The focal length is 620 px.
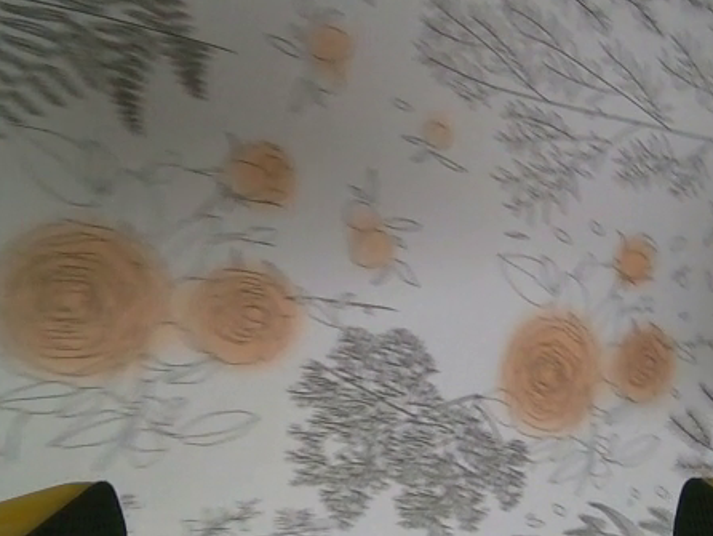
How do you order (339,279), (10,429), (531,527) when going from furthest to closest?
(531,527) → (339,279) → (10,429)

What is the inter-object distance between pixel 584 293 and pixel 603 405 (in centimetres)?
4.1

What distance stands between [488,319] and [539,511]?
0.07 m

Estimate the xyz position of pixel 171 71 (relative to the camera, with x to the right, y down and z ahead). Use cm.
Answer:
(-4.9, -5.2, 16.9)

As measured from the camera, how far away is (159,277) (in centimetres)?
16.6

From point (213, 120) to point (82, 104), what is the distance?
0.106 ft

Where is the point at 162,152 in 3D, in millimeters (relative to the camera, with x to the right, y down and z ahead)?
(-51, -30, 167)

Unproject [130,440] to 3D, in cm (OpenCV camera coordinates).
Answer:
(-5.8, 4.5, 16.2)

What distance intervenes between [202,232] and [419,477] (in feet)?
0.32

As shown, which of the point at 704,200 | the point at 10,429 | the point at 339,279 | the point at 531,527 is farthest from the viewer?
the point at 704,200

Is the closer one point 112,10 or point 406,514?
point 112,10

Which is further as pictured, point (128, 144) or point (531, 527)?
point (531, 527)

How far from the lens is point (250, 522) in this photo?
0.563 ft

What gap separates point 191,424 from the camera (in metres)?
0.17

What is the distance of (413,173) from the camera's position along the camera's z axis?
19.3 cm

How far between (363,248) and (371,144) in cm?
3.1

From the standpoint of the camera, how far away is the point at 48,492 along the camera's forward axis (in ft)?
0.29

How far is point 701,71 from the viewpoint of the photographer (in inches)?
9.38

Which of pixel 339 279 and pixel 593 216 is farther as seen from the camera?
pixel 593 216

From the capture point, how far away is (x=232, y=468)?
0.17 meters

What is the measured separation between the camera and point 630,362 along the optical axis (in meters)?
0.22

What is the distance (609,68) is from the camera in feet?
0.73

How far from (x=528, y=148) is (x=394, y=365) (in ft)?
0.28
